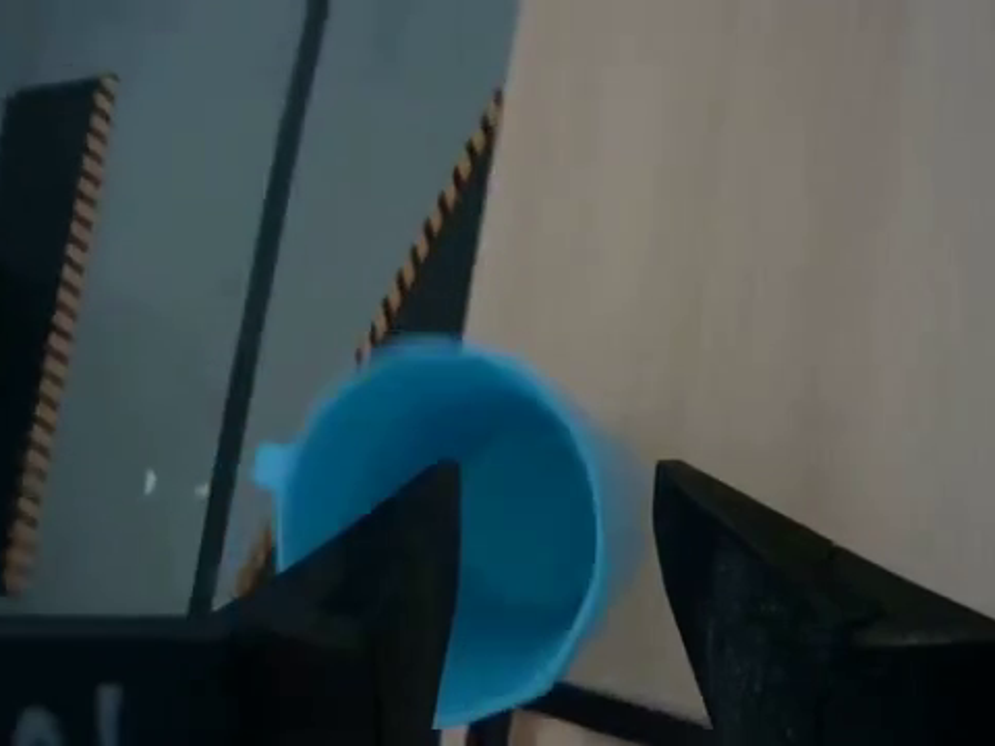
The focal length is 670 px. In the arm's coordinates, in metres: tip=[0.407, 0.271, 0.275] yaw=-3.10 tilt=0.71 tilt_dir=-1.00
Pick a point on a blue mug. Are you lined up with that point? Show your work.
Blue mug: at (446, 400)
Where the gripper would land if lowered vertically: (693, 522)
Error right in the image ≈ -0.054 m
Error up in the image ≈ 0.032 m
Image right, in the arm's axes = (cos(yaw), sin(yaw)) = (cos(-3.10), sin(-3.10)) = (-0.999, -0.042)
Image up, in the arm's axes = (-sin(yaw), cos(yaw)) = (0.042, -0.999)
Move = error right × image right + error up × image up = -0.054 × (-0.999, -0.042) + 0.032 × (0.042, -0.999) = (0.055, -0.030) m
Target = tip + move = (0.407, 0.271) + (0.055, -0.030) = (0.462, 0.241) m
Distance to move = √(0.055² + (-0.030)²) = 0.063 m
Lined up (within 0.02 m)? 0.063 ≥ 0.02, so no
